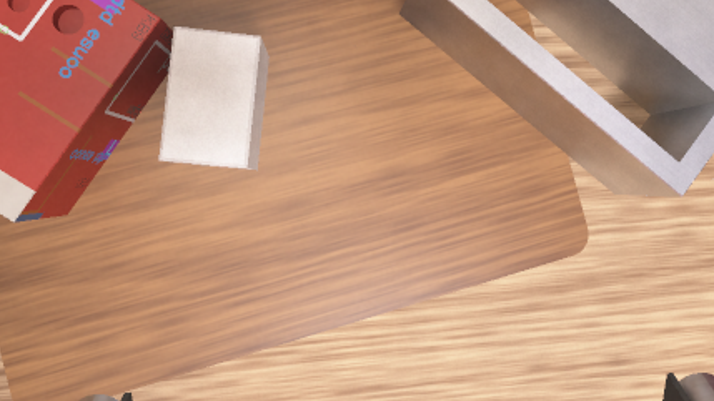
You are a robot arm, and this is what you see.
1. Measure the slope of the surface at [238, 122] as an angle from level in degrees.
1°
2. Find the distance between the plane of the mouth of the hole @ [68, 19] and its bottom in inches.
0.2 inches
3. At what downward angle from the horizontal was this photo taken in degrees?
86°
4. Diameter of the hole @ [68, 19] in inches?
0.5 inches
